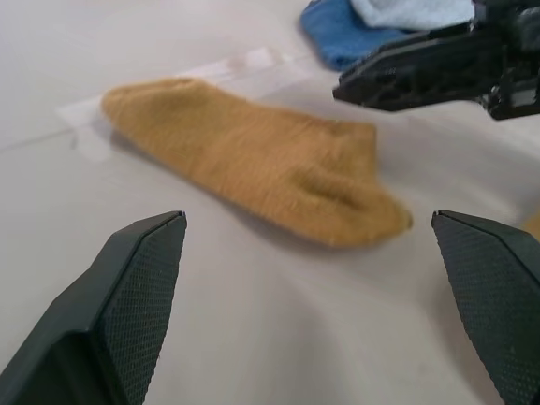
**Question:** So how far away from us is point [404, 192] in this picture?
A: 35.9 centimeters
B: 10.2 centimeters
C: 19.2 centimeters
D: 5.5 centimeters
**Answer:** C

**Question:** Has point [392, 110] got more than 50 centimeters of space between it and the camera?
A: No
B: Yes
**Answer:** A

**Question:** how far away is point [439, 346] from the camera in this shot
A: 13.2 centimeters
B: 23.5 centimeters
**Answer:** A

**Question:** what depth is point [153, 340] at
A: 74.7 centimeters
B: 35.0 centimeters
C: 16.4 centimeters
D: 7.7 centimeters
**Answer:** D

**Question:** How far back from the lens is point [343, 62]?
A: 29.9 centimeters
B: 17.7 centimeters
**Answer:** A

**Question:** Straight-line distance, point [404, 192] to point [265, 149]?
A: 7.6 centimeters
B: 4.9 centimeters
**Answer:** A

